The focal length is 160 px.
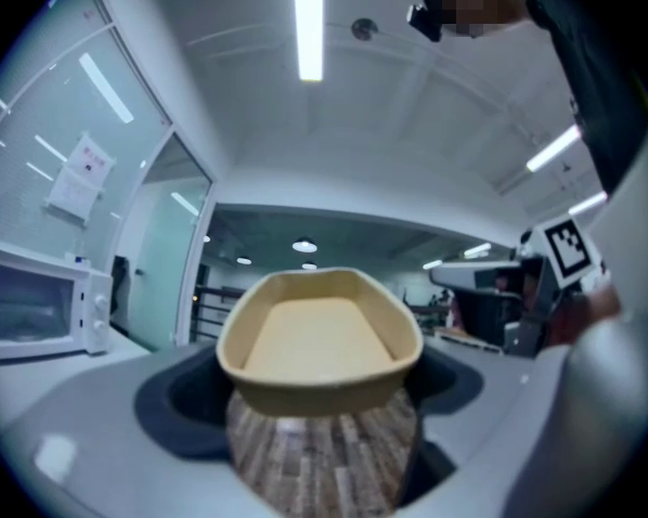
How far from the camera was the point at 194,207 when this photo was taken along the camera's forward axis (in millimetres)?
1629

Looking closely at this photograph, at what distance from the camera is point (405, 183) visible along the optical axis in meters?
2.232

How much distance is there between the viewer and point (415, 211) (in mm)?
2130

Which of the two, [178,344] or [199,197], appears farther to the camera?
[199,197]

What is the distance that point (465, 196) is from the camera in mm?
2325

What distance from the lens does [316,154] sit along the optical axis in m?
2.231

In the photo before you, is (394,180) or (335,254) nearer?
(394,180)

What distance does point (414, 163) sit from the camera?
2348 mm

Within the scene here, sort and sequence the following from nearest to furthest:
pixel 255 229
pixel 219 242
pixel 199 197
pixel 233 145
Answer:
pixel 199 197 < pixel 233 145 < pixel 219 242 < pixel 255 229

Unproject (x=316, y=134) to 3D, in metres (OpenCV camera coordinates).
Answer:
(-0.104, -2.060, 2.326)

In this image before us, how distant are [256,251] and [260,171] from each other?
15.017 feet

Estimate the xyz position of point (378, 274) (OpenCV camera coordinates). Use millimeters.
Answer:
(2235, 642, 6495)

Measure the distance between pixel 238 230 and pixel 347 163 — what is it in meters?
4.543

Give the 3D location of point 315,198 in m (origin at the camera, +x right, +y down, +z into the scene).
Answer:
(-0.103, -0.783, 2.045)

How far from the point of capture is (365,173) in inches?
86.88

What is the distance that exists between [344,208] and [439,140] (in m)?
2.318

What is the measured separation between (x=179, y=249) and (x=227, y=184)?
3.728 ft

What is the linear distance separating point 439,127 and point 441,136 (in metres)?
0.188

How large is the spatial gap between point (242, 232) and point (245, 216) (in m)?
1.139

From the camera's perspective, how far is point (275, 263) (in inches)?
245.36

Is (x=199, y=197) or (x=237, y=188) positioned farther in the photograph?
(x=237, y=188)

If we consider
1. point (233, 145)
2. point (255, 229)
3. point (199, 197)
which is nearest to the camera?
point (199, 197)

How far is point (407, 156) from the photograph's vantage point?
2369 millimetres
